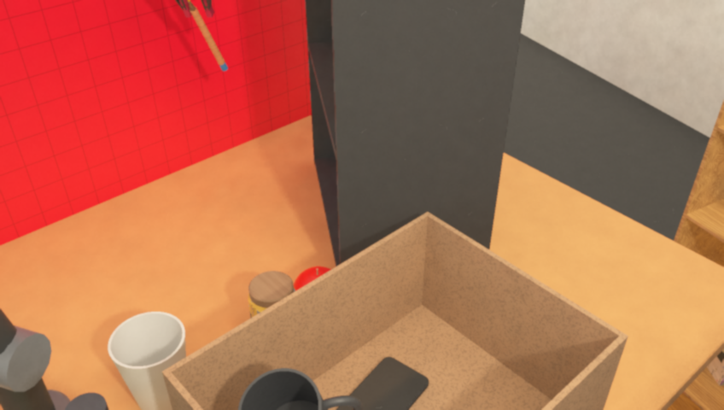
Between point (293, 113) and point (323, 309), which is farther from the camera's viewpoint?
point (293, 113)

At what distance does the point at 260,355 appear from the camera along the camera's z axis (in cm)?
80.4

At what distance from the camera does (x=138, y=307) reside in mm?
1019

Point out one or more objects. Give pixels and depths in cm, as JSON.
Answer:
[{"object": "pen", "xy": [207, 36], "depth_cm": 103.0}, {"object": "cup", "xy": [148, 348], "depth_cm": 88.6}]

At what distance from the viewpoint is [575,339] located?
2.633ft

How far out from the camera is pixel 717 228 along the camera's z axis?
145.9 centimetres

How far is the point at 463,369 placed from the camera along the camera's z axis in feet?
3.02

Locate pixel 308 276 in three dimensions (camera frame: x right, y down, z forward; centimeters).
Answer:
(-7.6, 10.1, 97.2)

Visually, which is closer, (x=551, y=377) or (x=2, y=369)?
(x=2, y=369)

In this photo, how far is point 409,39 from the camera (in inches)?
31.61

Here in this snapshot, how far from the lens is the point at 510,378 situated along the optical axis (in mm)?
909

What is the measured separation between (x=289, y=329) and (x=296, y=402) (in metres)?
0.09

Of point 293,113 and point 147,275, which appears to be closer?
point 147,275

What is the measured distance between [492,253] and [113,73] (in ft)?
2.27

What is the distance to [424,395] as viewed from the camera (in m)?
0.89

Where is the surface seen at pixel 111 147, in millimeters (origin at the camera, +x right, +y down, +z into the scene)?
(-434, -100, 1188)

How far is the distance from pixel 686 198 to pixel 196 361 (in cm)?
241.6

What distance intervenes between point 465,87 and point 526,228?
0.39m
